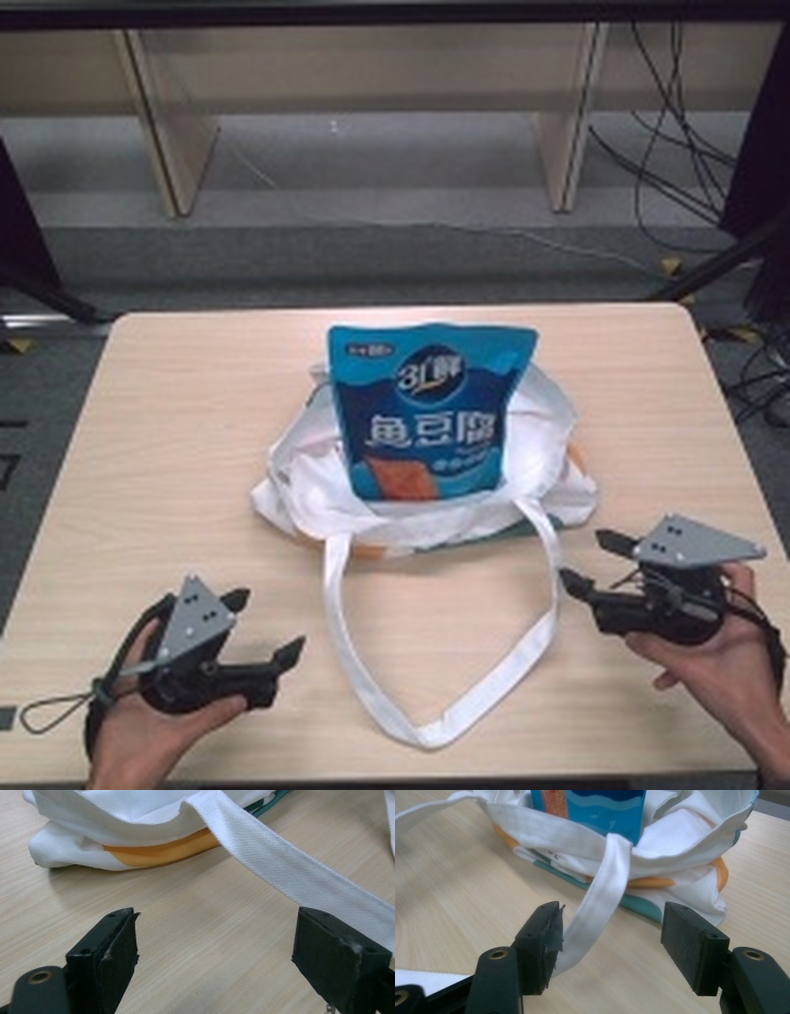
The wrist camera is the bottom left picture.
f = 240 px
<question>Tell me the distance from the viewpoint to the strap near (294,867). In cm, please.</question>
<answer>In this image, the depth of the strap near (294,867) is roughly 13 centimetres.</answer>
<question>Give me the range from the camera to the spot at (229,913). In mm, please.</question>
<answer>The spot at (229,913) has a depth from the camera of 182 millimetres.</answer>
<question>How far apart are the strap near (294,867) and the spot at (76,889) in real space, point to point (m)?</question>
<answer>From the strap near (294,867) to the spot at (76,889) it is 0.17 metres.</answer>
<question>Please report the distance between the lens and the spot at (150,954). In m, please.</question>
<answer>The camera sees the spot at (150,954) at a depth of 0.16 metres.</answer>
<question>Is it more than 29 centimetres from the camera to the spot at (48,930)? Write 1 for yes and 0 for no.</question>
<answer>0</answer>
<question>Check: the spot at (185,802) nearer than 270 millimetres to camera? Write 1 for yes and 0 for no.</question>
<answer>1</answer>
